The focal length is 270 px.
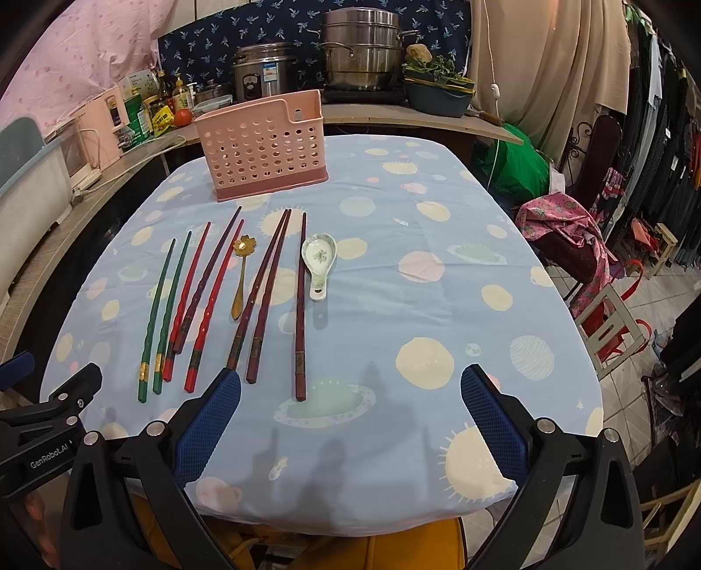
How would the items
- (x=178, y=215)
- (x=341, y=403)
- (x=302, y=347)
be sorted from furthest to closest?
(x=178, y=215) > (x=302, y=347) > (x=341, y=403)

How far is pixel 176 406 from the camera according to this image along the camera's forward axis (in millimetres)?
183

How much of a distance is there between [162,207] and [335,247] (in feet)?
1.217

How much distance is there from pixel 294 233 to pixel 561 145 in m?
1.357

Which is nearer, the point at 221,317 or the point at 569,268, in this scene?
the point at 221,317

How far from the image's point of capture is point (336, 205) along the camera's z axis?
35.5 centimetres

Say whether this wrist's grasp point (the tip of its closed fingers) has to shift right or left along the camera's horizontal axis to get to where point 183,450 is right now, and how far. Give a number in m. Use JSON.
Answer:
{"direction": "left", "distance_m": 0.051}

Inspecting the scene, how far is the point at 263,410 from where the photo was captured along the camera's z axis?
0.187m

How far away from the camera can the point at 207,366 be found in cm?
20.8

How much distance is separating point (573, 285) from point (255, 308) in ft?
5.901

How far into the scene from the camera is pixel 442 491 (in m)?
0.143

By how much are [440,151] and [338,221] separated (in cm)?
37.0

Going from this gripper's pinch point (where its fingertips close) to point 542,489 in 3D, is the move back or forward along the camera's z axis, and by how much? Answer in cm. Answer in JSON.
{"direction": "back", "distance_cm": 9.0}

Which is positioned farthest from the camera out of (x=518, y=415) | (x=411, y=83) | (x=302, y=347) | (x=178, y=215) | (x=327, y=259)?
(x=411, y=83)

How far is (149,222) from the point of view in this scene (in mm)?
366

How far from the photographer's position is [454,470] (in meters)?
0.152

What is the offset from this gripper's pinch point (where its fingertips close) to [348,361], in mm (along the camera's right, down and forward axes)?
(-4, 17, 84)

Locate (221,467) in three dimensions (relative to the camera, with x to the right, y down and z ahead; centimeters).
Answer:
(-9.7, 12.7, 15.4)

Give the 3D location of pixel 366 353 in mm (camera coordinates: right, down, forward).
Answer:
(11, 48, 218)

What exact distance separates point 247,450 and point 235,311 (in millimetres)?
130

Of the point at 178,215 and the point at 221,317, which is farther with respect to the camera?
the point at 178,215

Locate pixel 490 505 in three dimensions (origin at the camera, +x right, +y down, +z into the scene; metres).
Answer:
(0.100, 0.152, 0.132)

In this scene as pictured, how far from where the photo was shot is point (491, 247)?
0.303 m

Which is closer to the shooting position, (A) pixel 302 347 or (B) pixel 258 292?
(A) pixel 302 347

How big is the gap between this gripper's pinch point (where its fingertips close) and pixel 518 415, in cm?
8.0

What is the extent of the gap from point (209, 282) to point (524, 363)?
329 millimetres

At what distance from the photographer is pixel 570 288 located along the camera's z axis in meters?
1.261
